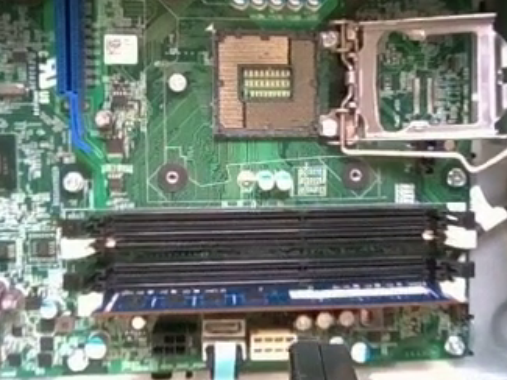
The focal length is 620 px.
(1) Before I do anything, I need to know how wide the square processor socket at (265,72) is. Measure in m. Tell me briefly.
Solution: About 0.040 m.
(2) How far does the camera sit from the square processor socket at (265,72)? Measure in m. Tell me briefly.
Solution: It's 0.248 m away.
